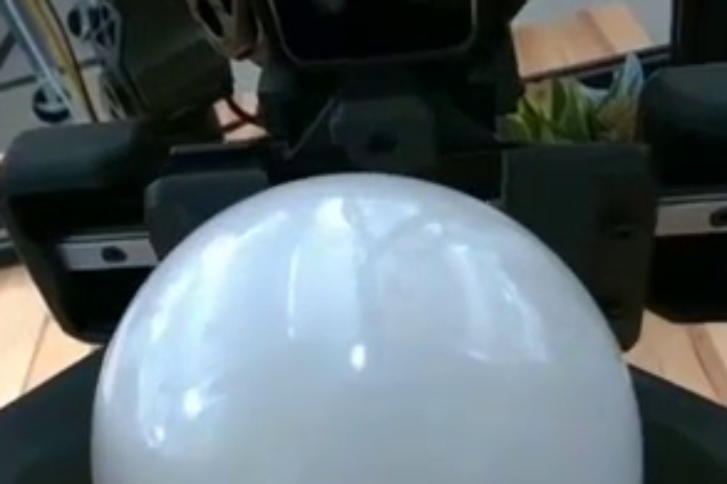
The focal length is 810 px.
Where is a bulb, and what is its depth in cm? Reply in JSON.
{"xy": [370, 445], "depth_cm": 7.4}
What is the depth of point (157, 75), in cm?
52.0
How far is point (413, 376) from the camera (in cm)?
7.6
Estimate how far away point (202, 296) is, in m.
0.084
